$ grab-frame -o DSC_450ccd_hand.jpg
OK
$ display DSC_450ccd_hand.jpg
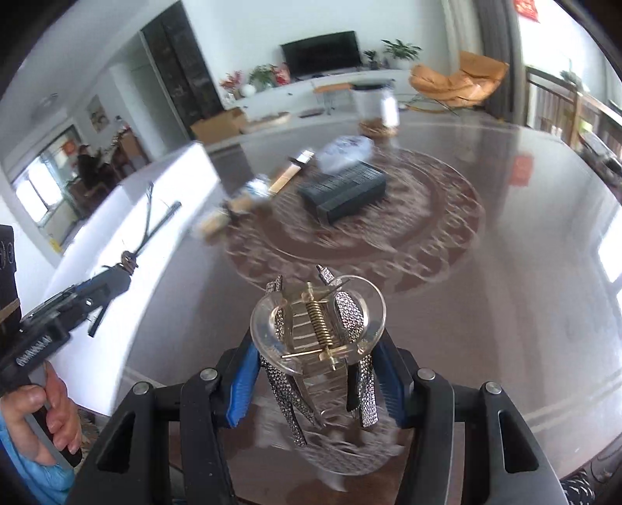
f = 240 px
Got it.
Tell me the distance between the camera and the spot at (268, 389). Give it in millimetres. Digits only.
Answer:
180
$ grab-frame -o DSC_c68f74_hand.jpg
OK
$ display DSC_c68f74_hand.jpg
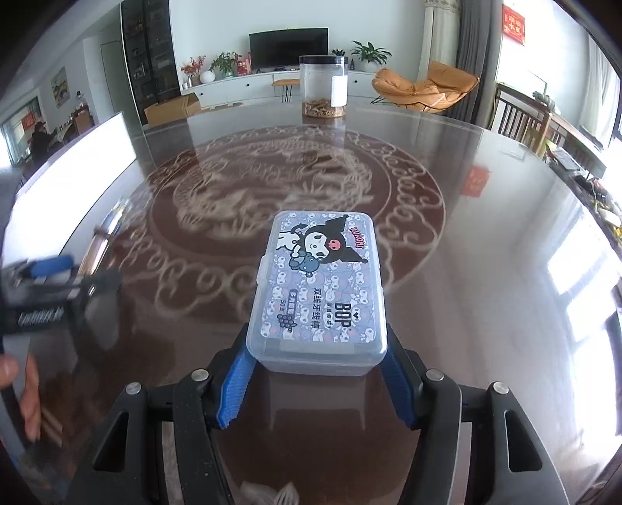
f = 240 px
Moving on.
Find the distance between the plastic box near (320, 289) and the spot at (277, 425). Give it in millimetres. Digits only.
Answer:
71
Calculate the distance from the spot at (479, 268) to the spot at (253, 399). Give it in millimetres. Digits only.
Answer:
182
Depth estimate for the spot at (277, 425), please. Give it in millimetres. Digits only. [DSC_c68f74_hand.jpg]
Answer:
98
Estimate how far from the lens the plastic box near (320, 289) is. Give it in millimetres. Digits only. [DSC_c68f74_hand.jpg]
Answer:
99
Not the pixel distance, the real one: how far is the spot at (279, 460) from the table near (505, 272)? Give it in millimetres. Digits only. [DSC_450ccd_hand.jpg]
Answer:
269
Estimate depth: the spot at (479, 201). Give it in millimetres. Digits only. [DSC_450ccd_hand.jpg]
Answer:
255
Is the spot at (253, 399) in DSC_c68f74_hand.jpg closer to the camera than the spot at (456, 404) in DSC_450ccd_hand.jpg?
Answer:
no
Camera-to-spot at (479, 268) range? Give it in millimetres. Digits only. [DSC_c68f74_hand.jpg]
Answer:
157
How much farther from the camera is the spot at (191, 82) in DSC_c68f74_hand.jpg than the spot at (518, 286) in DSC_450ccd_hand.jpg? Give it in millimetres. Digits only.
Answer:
1858
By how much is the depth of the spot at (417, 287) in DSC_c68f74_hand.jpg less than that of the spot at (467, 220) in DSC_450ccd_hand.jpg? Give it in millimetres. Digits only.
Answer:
94
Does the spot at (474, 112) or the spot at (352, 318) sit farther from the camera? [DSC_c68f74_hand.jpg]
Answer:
spot at (474, 112)
